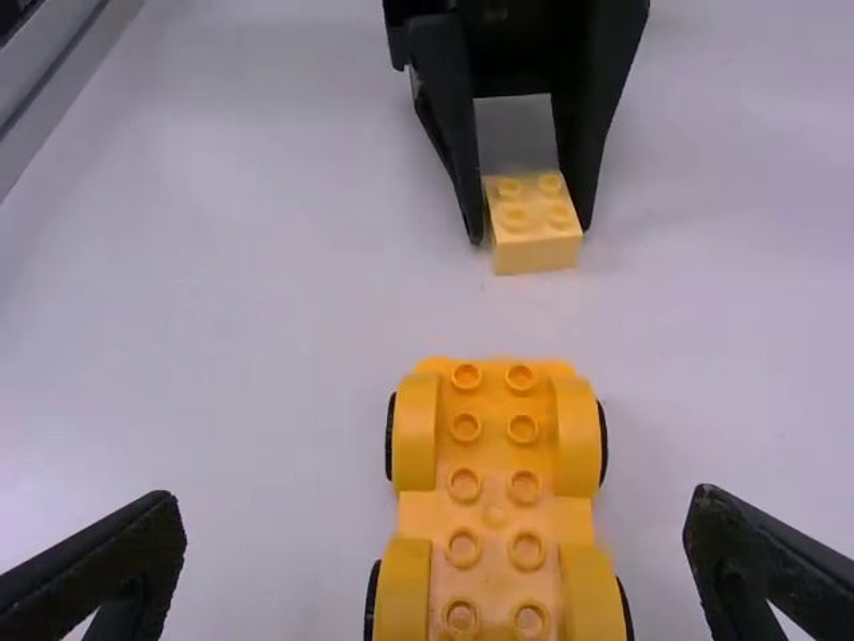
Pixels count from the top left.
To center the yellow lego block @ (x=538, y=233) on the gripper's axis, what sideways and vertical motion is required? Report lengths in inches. Right: 1.5 inches, then up: 0.8 inches
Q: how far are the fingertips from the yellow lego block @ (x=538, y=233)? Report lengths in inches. About 4.9 inches
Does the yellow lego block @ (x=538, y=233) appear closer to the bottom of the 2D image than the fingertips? No
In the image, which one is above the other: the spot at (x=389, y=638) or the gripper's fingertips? The gripper's fingertips
